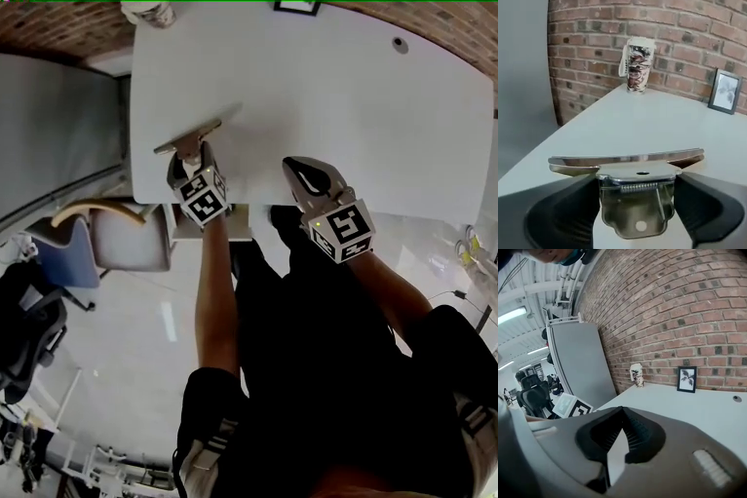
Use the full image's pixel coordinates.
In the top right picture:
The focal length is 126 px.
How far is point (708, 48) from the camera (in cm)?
39.2
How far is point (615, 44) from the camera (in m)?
0.472
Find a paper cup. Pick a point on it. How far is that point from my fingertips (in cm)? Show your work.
Where the fingertips would meet: pixel (643, 173), depth ≈ 11.0 cm
Paper cup: pixel (637, 65), depth ≈ 37.9 cm
Ahead = object depth − fingertip depth = 37.9 − 11.0 = 26.9 cm
Right of the fingertips ≈ 0.2 cm
Down from the fingertips ≈ -21.1 cm
Straight-line distance = √(ahead² + right² + down²) = √(26.9² + 0.2² + (-21.1)²) = 34.2 cm
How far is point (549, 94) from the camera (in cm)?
58.3
